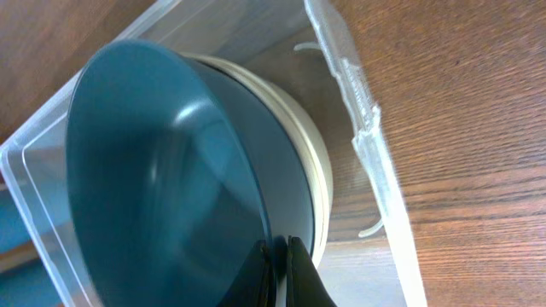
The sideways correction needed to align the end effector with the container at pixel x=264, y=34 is 5mm to the left.
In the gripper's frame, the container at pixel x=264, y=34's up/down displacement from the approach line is 66mm up.
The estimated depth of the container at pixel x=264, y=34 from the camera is 204mm.
